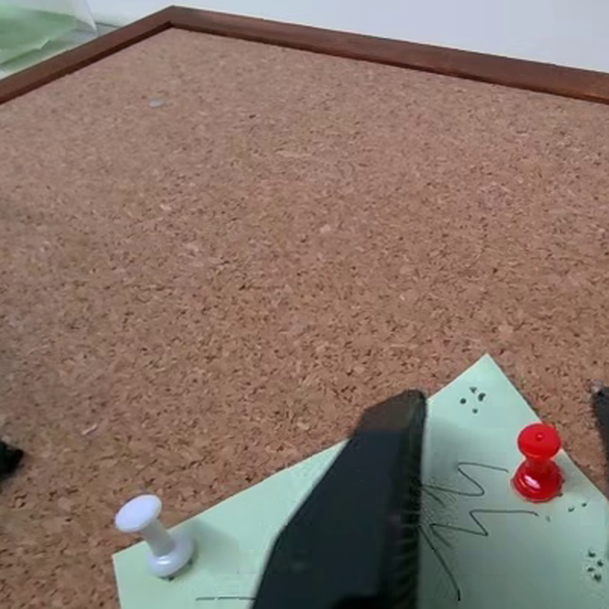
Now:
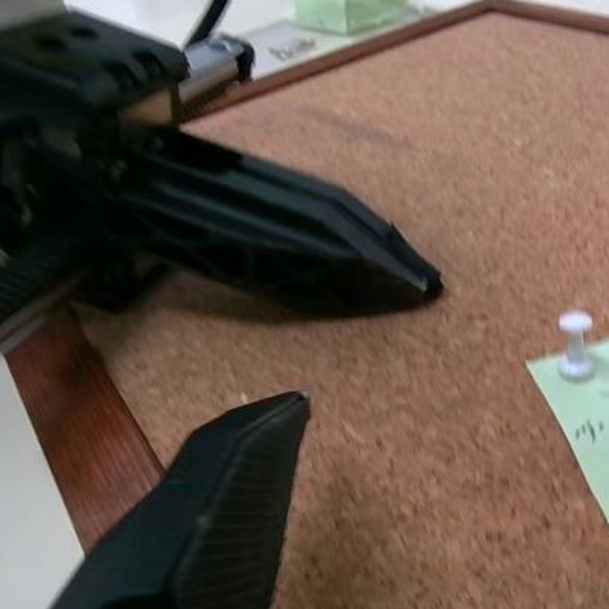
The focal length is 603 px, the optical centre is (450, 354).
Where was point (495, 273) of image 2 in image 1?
[100, 415]
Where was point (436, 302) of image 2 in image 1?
[10, 480]
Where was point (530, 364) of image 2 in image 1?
[118, 560]
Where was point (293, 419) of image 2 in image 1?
on the gripper
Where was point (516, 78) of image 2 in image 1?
[181, 116]
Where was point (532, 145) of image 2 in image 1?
[181, 210]
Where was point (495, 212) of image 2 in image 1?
[117, 318]
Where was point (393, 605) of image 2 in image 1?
out of view
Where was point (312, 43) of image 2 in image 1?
out of view
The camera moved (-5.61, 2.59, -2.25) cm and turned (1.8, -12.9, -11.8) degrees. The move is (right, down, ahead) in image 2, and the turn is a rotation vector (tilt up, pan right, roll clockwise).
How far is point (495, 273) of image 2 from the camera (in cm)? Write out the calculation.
Match in image 1: (100, 415)
Lens distortion: small
With the camera's turn undone = (100, 415) rotated by (-1.8, 12.9, 11.8) degrees = (256, 374)
Shift in x = 256 − 495 = -239 px
Pixels from centre = 256 − 450 = -194 px
Depth = (focal length × move right − pixels from centre × move ahead) / shift = (603 × (-5.61) − (-194) × (-2.25)) / (-239) = (-3382.83 − 436.5) / (-239) = -3819.33 / (-239) = 16.0 cm
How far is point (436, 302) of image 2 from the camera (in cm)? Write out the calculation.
Match in image 1: (10, 480)
Lens distortion: too large to triangulate
Depth by eye ≈ 15.2 cm
